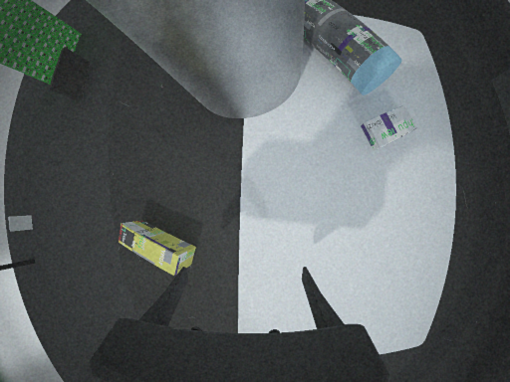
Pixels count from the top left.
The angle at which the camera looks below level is 80°.
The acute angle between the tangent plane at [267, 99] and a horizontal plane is 89°.
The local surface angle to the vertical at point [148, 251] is 90°.
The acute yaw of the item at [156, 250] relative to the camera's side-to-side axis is 18°.
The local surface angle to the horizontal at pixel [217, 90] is 89°.
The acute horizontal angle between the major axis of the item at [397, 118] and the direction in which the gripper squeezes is 24°.
